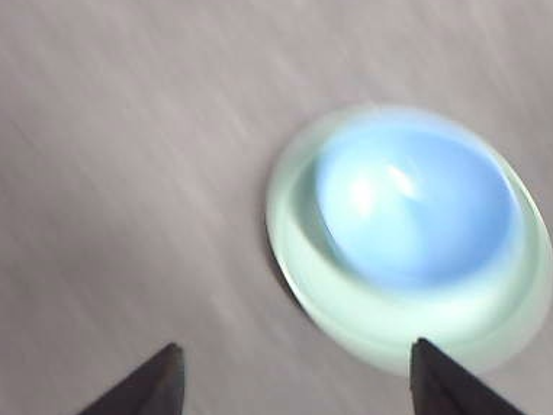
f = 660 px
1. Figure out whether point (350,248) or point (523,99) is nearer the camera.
Point (350,248).
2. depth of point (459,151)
47.3 cm.
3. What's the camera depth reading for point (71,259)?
44.2 cm.
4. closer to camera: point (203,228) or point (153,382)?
Point (153,382).
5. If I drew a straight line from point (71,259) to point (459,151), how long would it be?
27.9 cm.
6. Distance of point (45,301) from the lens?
42.6 cm.
